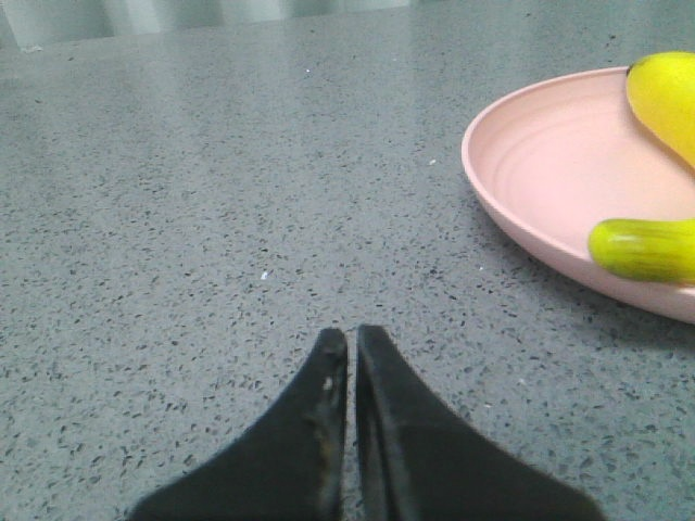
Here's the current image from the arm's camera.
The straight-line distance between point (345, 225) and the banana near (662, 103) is 164 millimeters.
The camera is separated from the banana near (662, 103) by 261 millimeters.
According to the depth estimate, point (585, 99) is 306 millimeters from the camera.
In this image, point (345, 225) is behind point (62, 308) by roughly 34 millimeters.
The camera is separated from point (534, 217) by 236 millimeters.
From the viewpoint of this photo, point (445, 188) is 272 millimeters away.
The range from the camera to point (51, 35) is 654 millimeters.
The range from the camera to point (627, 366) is 169 millimeters.
